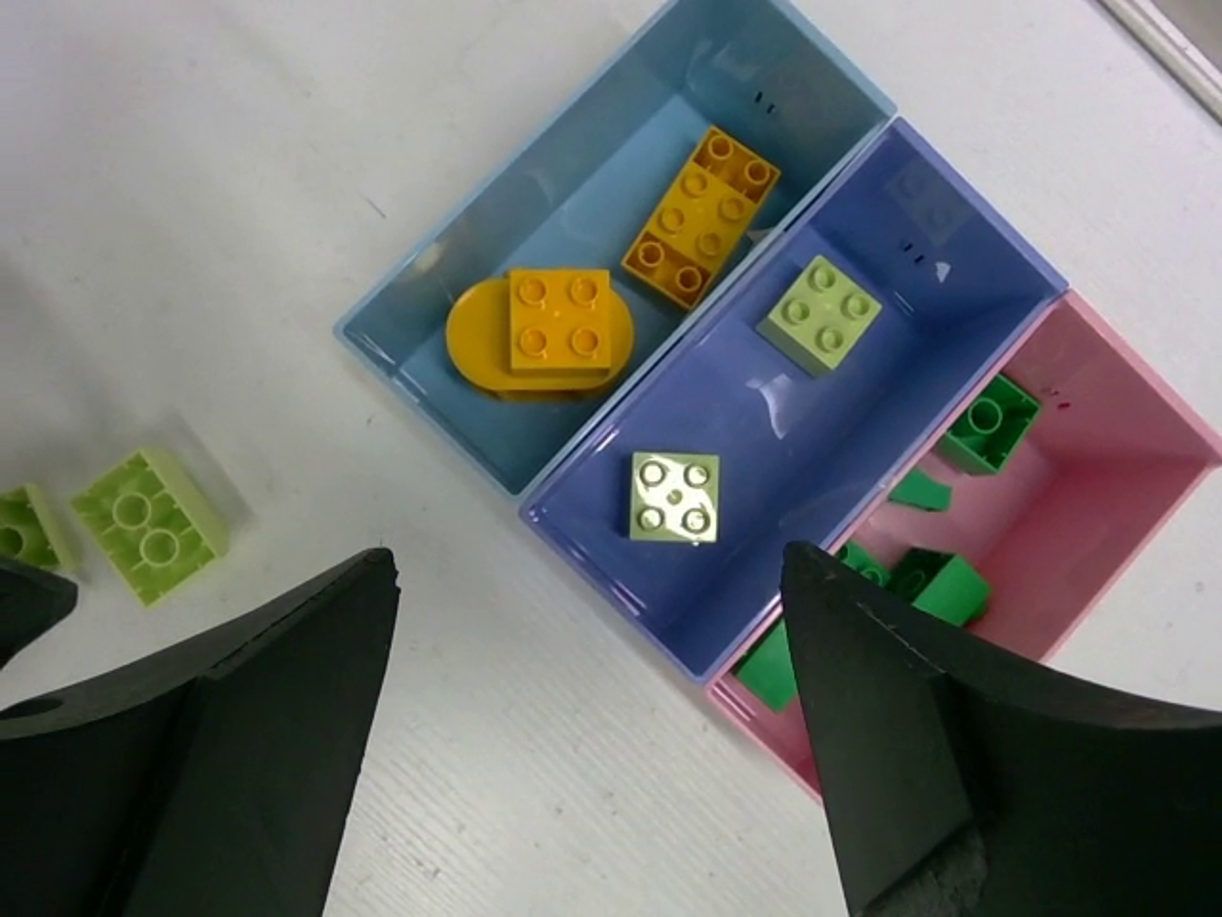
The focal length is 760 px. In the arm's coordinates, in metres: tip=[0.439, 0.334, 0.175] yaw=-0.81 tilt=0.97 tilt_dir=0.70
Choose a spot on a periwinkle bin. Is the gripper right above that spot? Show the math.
Periwinkle bin: at (808, 447)
Going straight down, the gripper lands at: (576, 553)
Error right in the picture ~ 0.092 m
Error up in the picture ~ 0.039 m
Picture right, in the arm's axes = (cos(yaw), sin(yaw)) = (cos(-0.81), sin(-0.81)) = (0.689, -0.724)
Picture up, in the arm's axes = (-sin(yaw), cos(yaw)) = (0.724, 0.689)
Move = error right * picture right + error up * picture up = 0.092 * (0.689, -0.724) + 0.039 * (0.724, 0.689) = (0.092, -0.040) m
Target = tip + move = (0.439, 0.334) + (0.092, -0.040) = (0.531, 0.294) m
Distance to move = sqrt(0.092**2 + (-0.040)**2) = 0.100 m
Lined up (within 0.02 m)? 0.100 >= 0.02, so no
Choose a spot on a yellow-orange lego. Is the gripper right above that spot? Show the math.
Yellow-orange lego: at (711, 205)
Going straight down, the gripper lands at: (576, 553)
Error right in the picture ~ 0.051 m
Error up in the picture ~ 0.124 m
Picture right, in the arm's axes = (cos(yaw), sin(yaw)) = (cos(-0.81), sin(-0.81)) = (0.689, -0.724)
Picture up, in the arm's axes = (-sin(yaw), cos(yaw)) = (0.724, 0.689)
Move = error right * picture right + error up * picture up = 0.051 * (0.689, -0.724) + 0.124 * (0.724, 0.689) = (0.125, 0.049) m
Target = tip + move = (0.439, 0.334) + (0.125, 0.049) = (0.564, 0.383) m
Distance to move = sqrt(0.125**2 + 0.049**2) = 0.134 m
Lined up (within 0.02 m)? 0.134 >= 0.02, so no
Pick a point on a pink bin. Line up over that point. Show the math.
Pink bin: at (1117, 449)
Going straight down, the gripper lands at: (576, 553)
Error right in the picture ~ 0.192 m
Error up in the picture ~ 0.034 m
Picture right, in the arm's axes = (cos(yaw), sin(yaw)) = (cos(-0.81), sin(-0.81)) = (0.689, -0.724)
Picture up, in the arm's axes = (-sin(yaw), cos(yaw)) = (0.724, 0.689)
Move = error right * picture right + error up * picture up = 0.192 * (0.689, -0.724) + 0.034 * (0.724, 0.689) = (0.157, -0.116) m
Target = tip + move = (0.439, 0.334) + (0.157, -0.116) = (0.596, 0.218) m
Distance to move = sqrt(0.157**2 + (-0.116)**2) = 0.195 m
Already lined up (within 0.02 m)? 0.195 >= 0.02, so no
